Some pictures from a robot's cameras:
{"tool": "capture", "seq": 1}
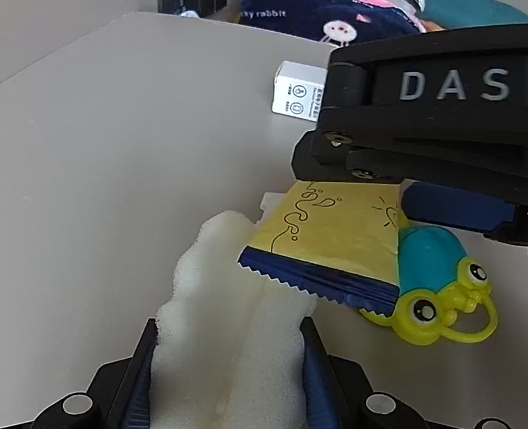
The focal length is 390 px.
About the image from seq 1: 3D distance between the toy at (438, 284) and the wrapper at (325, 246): 2 inches
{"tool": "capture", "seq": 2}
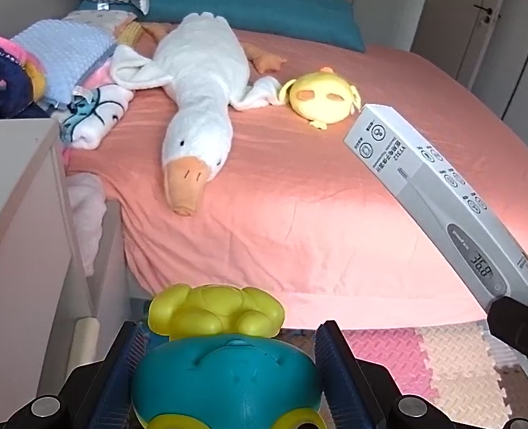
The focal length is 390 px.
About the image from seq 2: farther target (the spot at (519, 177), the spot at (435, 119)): the spot at (435, 119)
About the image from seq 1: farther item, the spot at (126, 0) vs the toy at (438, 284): the spot at (126, 0)
